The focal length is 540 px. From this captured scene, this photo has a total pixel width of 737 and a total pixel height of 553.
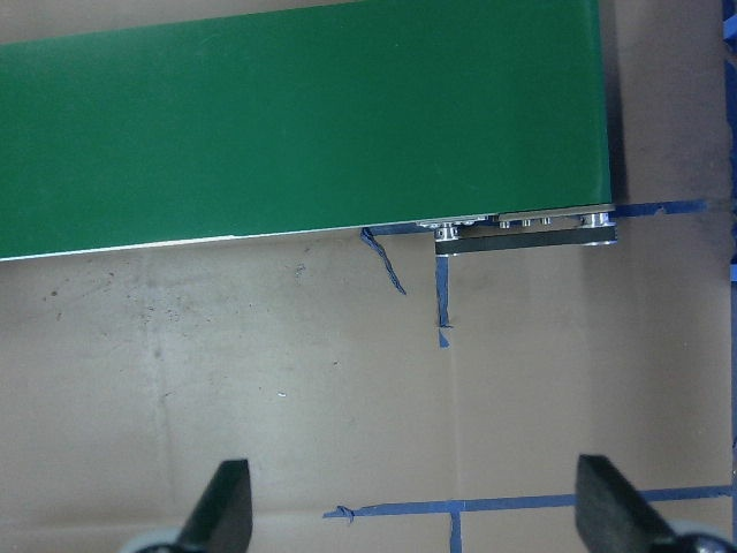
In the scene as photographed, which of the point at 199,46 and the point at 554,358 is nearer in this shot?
the point at 199,46

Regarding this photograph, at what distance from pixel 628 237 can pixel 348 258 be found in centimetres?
22.8

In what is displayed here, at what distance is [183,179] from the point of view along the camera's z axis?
0.374 m

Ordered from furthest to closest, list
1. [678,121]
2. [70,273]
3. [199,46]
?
1. [70,273]
2. [678,121]
3. [199,46]

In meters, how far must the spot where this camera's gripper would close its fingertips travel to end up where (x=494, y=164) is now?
0.255

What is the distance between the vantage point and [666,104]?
1.392ft

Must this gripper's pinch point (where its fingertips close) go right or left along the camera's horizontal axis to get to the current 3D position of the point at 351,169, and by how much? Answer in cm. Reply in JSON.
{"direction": "left", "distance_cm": 2.5}

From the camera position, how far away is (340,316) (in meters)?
0.449

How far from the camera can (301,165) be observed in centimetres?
37.1

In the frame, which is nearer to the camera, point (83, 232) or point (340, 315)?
point (83, 232)

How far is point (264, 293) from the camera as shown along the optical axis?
0.450 m

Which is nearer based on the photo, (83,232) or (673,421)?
(83,232)

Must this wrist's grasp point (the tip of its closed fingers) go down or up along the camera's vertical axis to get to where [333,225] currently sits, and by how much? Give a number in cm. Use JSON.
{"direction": "up", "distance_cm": 9.3}

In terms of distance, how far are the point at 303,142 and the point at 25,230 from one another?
0.687 ft

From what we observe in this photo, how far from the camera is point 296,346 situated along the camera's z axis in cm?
45.2

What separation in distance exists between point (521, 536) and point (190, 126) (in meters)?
0.422

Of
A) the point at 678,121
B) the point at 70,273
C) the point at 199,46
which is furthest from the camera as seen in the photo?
the point at 70,273

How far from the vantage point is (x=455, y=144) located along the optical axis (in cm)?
36.5

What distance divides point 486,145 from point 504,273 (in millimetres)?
119

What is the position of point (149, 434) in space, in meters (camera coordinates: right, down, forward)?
(-0.192, 0.137, 0.463)

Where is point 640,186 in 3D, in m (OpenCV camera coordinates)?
(0.217, -0.073, 0.430)

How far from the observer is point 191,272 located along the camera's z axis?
451mm

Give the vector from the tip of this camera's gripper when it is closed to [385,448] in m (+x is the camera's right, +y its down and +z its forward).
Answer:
(0.000, 0.089, 0.295)

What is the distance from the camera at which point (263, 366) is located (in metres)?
0.455

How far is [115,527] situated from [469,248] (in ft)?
1.284

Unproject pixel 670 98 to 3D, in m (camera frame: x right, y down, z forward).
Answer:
(0.238, -0.141, 0.424)

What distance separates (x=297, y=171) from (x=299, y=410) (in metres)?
0.206
